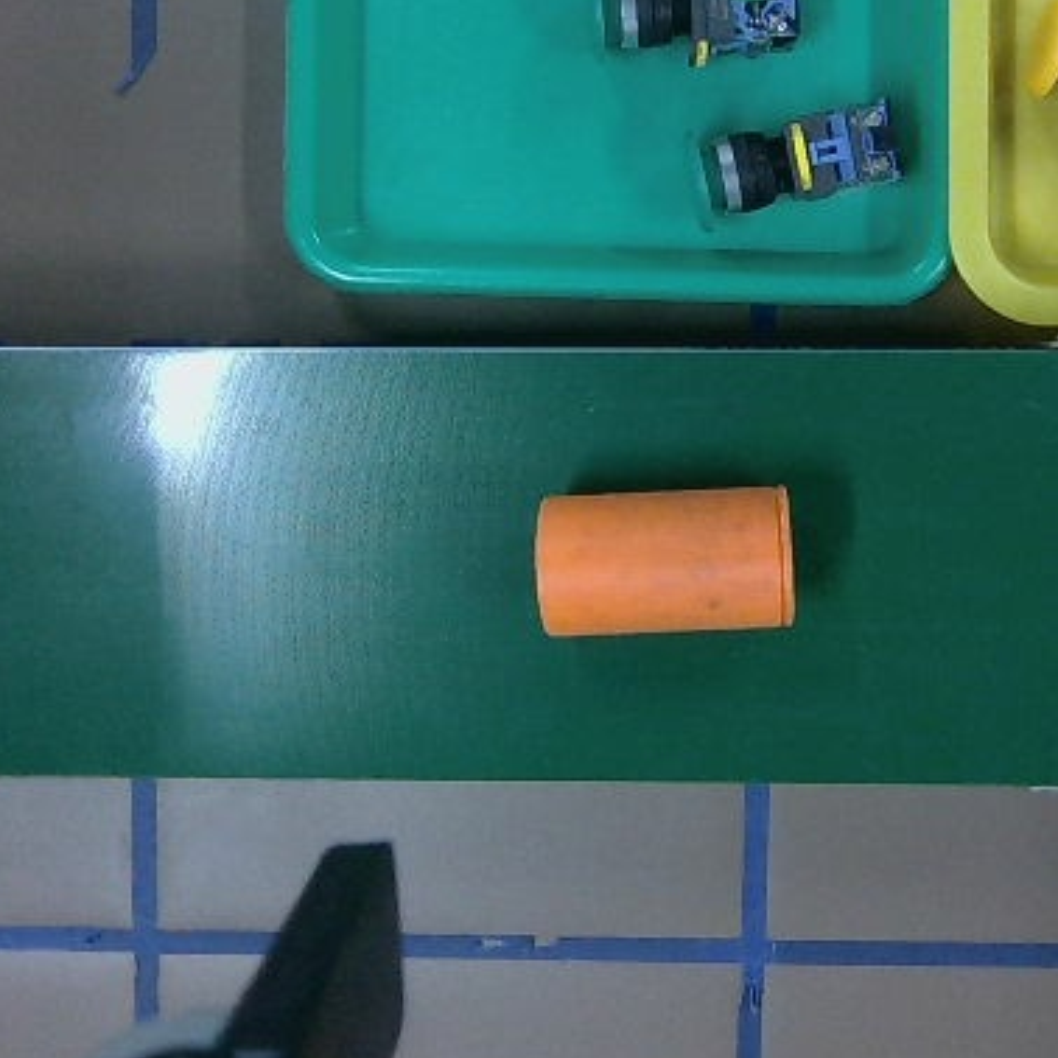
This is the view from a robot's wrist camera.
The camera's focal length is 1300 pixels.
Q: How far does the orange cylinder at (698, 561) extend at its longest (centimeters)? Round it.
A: Roughly 8 cm at its longest.
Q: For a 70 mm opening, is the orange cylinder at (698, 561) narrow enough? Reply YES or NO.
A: YES
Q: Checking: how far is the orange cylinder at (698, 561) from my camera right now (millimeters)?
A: Its depth is about 418 mm.
